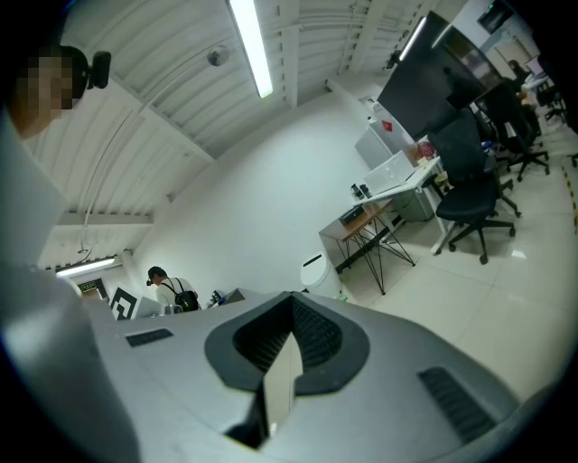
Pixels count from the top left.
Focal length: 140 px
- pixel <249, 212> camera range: 2.00 meters.
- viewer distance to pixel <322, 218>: 1.98 meters.
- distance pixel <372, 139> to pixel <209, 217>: 2.63 meters.
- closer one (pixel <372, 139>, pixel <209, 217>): Pixel <372, 139>.
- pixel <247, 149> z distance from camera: 1.98 meters.
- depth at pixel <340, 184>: 1.96 meters.
